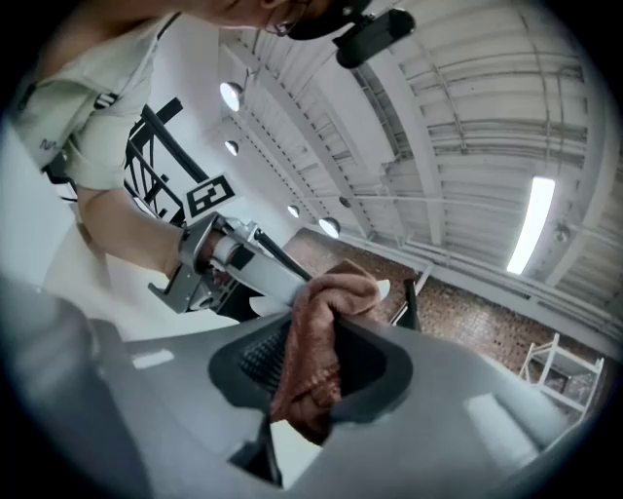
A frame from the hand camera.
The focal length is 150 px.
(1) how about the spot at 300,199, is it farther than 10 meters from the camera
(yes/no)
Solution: No
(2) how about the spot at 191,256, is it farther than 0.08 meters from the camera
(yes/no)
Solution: Yes
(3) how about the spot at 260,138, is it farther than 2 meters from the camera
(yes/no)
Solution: Yes
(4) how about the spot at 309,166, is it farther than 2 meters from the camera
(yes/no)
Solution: Yes
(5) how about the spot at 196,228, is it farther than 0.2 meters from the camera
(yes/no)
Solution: No
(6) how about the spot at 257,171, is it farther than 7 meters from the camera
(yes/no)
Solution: No
